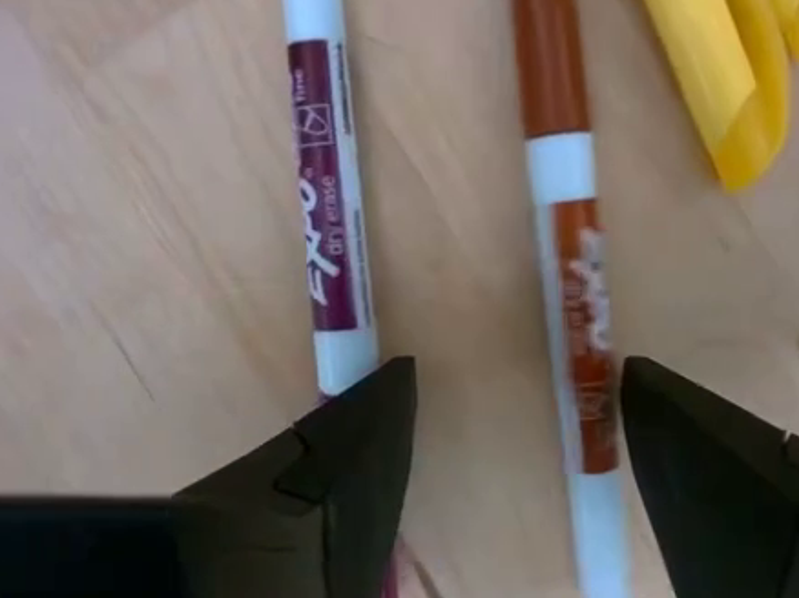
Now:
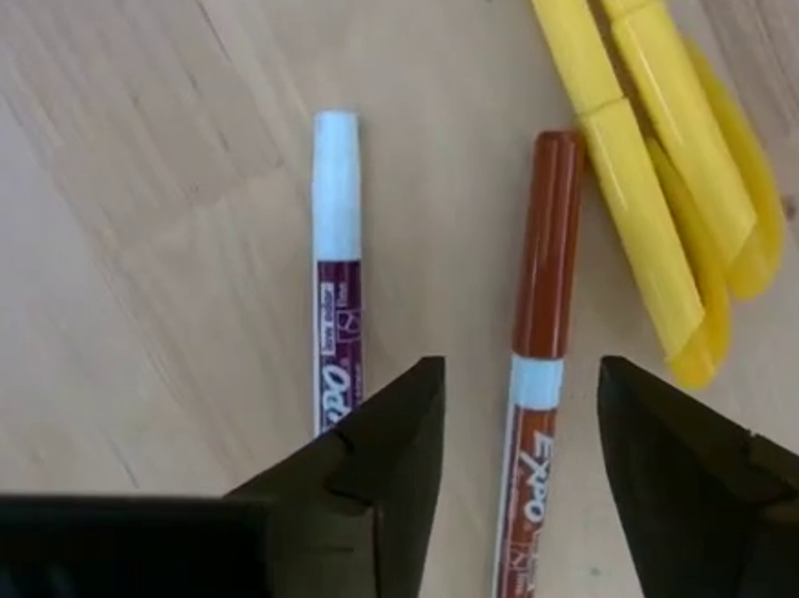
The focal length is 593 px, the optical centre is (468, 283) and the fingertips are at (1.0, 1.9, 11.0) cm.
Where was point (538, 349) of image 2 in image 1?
[554, 121]
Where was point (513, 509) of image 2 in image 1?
[573, 340]
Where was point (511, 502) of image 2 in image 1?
[569, 330]
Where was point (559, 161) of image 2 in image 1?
out of view
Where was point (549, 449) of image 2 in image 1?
[601, 249]
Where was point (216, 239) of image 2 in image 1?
[197, 49]
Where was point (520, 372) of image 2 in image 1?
[539, 162]
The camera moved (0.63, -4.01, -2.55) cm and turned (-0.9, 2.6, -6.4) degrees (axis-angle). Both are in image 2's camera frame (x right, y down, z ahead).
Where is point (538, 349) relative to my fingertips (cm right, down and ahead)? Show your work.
Match in image 1: (554, 121)
Lens distortion: small
Corrected for the turn = (554, 121) rotated by (0.9, -2.6, 6.4) degrees = (545, 121)
Disparity in y = 121 - 349 = -228 px
Pixels from centre = 121 - 283 = -162 px
Depth = (focal length · move down - pixels from centre · move ahead) / disparity = (593 · (-4.01) - (-162) · (-2.55)) / (-228) = (-2377.93 - 413.1) / (-228) = -2791.03 / (-228) = 12.2 cm
Right of the camera = (x - centre x) · depth / focal length = (538 - 468) · 12.2 / 593 = 1.4 cm
Down from the camera = (y - centre y) · depth / focal length = (349 - 283) · 12.2 / 593 = 1.4 cm
Offset = (right, down, depth) - fingertips = (1.4, 1.4, 12.2) - (1.0, 1.9, 11.0) = (0.4, -0.5, 1.2) cm
Between the fingers? maybe
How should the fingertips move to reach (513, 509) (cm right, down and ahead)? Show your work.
Match in image 1: (573, 340)
Lens distortion: small
Corrected for the turn = (573, 340) rotated by (0.9, -2.6, 6.4) degrees = (539, 340)
Disparity in y = 340 - 509 = -169 px
Pixels from centre = 340 - 283 = 57 px
Depth = (focal length · move down - pixels from centre · move ahead) / disparity = (593 · (-4.01) - 57 · (-2.55)) / (-169) = (-2377.93 - (-145.35)) / (-169) = -2232.58 / (-169) = 13.2 cm
Right of the camera = (x - centre x) · depth / focal length = (513 - 468) · 13.2 / 593 = 1.0 cm
Down from the camera = (y - centre y) · depth / focal length = (509 - 283) · 13.2 / 593 = 5.0 cm
Offset = (right, down, depth) - fingertips = (1.0, 5.0, 13.2) - (1.0, 1.9, 11.0) = (0.0, 3.1, 2.2) cm
Between the fingers? no
